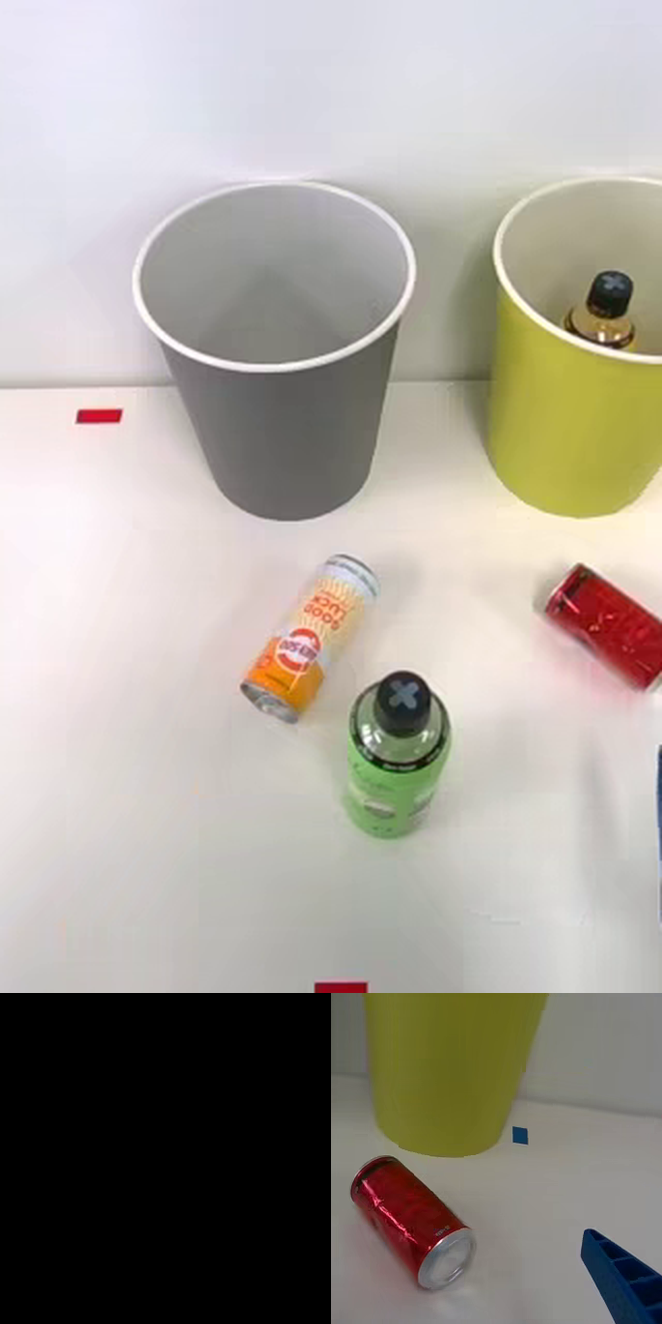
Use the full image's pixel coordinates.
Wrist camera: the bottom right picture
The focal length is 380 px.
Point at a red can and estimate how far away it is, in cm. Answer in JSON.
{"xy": [413, 1221], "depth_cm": 26.4}
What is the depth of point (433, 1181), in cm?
37.8
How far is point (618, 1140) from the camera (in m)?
0.485
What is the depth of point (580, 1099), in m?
0.552
